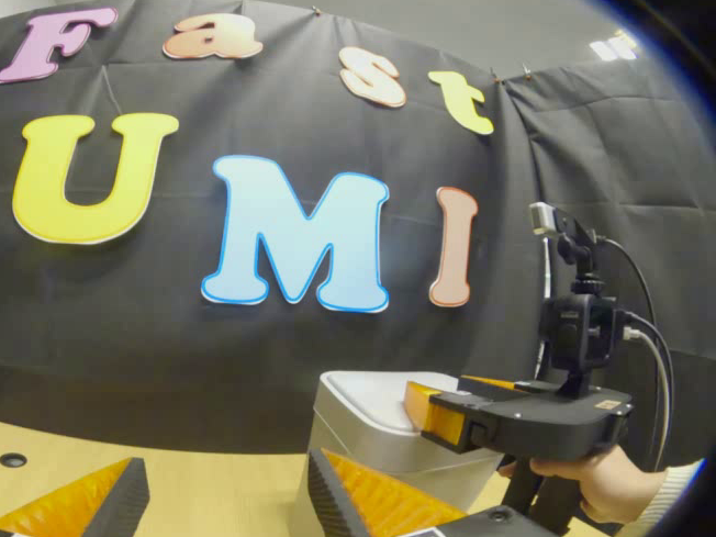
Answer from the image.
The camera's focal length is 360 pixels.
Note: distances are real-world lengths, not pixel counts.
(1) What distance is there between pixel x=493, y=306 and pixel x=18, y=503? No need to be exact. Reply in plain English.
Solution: About 1204 mm apart.
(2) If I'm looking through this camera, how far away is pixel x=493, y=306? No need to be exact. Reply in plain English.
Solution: Its depth is about 988 mm.
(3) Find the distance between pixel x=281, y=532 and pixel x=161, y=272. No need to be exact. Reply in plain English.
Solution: Estimated: 582 mm.
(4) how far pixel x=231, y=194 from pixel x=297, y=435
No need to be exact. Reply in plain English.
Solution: Just about 618 mm.
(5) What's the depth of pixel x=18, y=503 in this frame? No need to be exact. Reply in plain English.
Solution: 218 mm or so.
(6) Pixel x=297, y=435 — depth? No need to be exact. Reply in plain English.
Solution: Roughly 717 mm.
